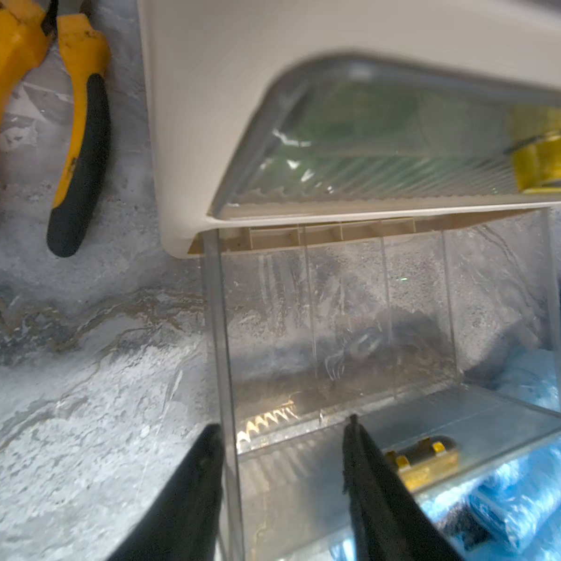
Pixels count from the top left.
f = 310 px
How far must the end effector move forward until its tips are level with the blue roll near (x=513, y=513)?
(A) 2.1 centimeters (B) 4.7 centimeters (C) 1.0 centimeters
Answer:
B
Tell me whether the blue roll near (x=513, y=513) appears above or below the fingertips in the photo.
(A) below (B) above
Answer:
A
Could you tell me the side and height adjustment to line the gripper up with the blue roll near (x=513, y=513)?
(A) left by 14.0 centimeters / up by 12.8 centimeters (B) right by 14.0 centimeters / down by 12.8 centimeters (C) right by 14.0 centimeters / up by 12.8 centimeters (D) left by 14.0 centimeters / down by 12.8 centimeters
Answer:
B
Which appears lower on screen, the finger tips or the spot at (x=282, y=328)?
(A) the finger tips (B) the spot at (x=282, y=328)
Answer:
A
